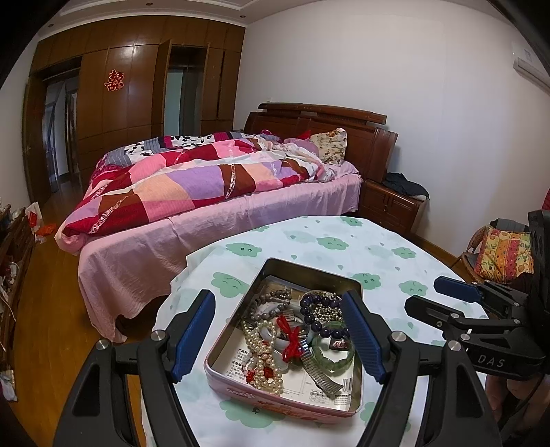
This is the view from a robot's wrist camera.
From the viewpoint of this photo, pixel (299, 159) is 5 feet away.
Out of pixel (373, 107) and pixel (327, 120), closest to the camera is pixel (373, 107).
Checking pixel (375, 253) against pixel (265, 106), the farther from the camera turns out to be pixel (265, 106).
Relative to the camera, pixel (220, 166) sits at a depth of 3 feet.
The depth of pixel (123, 105) is 6 feet.
Between pixel (327, 120) and pixel (265, 106), the distance is 3 feet.
The estimated distance from pixel (299, 159) to pixel (373, 107) is 3 feet.
distance from pixel (220, 166) to pixel (123, 105) is roughly 8 feet
